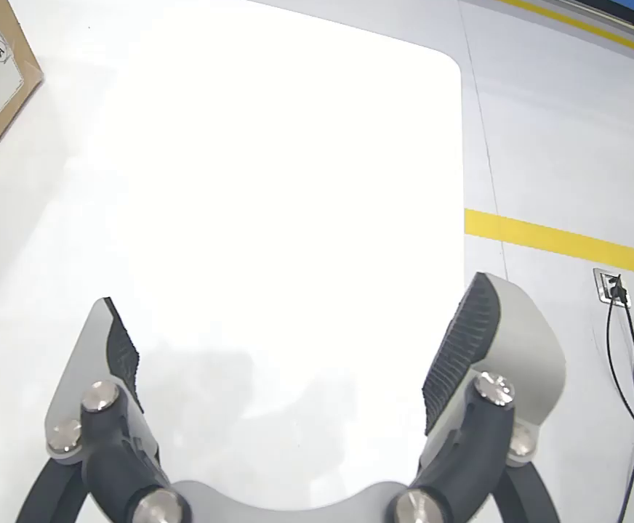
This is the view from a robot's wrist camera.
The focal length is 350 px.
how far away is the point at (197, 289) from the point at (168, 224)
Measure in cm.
5.7 cm.
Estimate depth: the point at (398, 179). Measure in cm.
31.1 cm.
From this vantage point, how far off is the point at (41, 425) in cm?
18.9 cm.
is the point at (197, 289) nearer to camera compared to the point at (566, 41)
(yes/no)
Yes.
